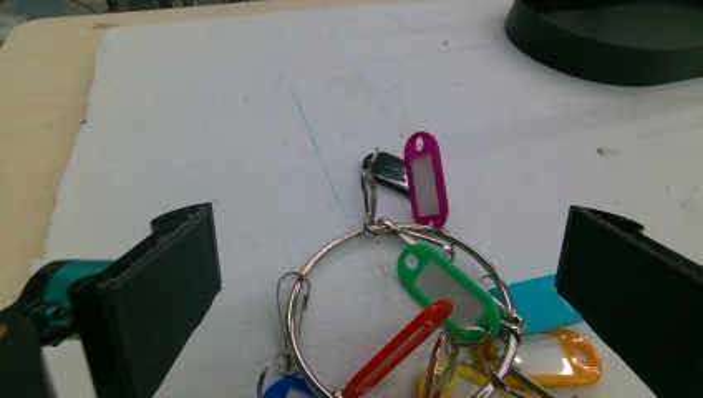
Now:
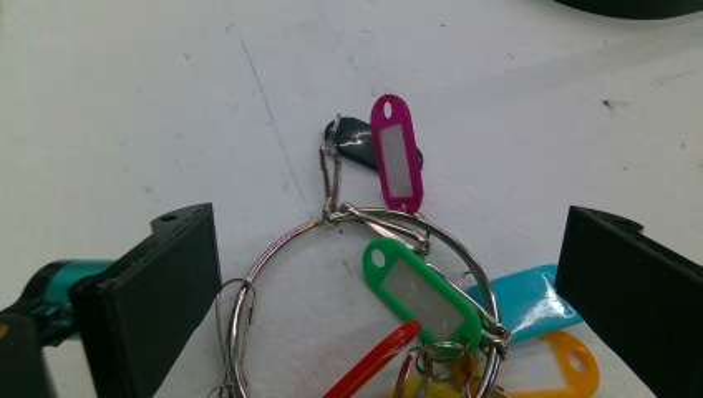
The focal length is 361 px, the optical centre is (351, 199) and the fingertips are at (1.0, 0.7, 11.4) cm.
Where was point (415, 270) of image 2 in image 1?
[443, 269]
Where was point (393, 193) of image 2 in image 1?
[422, 212]
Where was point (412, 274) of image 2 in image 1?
[440, 272]
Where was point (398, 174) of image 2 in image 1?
[427, 196]
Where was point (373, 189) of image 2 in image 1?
[405, 210]
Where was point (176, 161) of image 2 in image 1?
[238, 180]
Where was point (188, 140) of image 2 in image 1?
[247, 164]
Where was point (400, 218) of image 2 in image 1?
[428, 232]
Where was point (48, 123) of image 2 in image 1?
[133, 146]
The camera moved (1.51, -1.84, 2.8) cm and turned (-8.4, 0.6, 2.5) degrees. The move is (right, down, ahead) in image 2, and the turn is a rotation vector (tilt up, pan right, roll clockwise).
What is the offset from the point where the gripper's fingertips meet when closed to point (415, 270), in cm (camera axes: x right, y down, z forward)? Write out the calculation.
Same point in image 1: (443, 269)
Lens distortion: small
Corrected for the turn = (443, 269) rotated by (8.4, -0.6, -2.5) degrees = (439, 211)
Disparity in y = 211 − 270 = -59 px
Pixels from centre = 211 − 199 = 12 px
Depth = (focal length × move down − pixels from centre × move ahead) / disparity = (361 × (-1.84) − 12 × 2.8) / (-59) = (-664.24 − 33.6) / (-59) = -697.84 / (-59) = 11.8 cm
Right of the camera = (x − centre x) × depth / focal length = (415 − 351) × 11.8 / 361 = 2.1 cm
Down from the camera = (y − centre y) × depth / focal length = (270 − 199) × 11.8 / 361 = 2.3 cm
Offset = (right, down, depth) − fingertips = (2.1, 2.3, 11.8) − (1.0, 0.7, 11.4) = (1.1, 1.6, 0.4) cm
Between the fingers? maybe
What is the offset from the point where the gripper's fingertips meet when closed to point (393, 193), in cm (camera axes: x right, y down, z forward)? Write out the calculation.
Same point in image 1: (422, 212)
Lens distortion: small
Corrected for the turn = (422, 212) rotated by (8.4, -0.6, -2.5) degrees = (418, 156)
Disparity in y = 156 − 193 = -37 px
Pixels from centre = 156 − 199 = -43 px
Depth = (focal length × move down − pixels from centre × move ahead) / disparity = (361 × (-1.84) − (-43) × 2.8) / (-37) = (-664.24 − (-120.4)) / (-37) = -543.84 / (-37) = 14.7 cm
Right of the camera = (x − centre x) × depth / focal length = (393 − 351) × 14.7 / 361 = 1.7 cm
Down from the camera = (y − centre y) × depth / focal length = (193 − 199) × 14.7 / 361 = -0.2 cm
Offset = (right, down, depth) − fingertips = (1.7, -0.2, 14.7) − (1.0, 0.7, 11.4) = (0.7, -0.9, 3.3) cm
Between the fingers? no
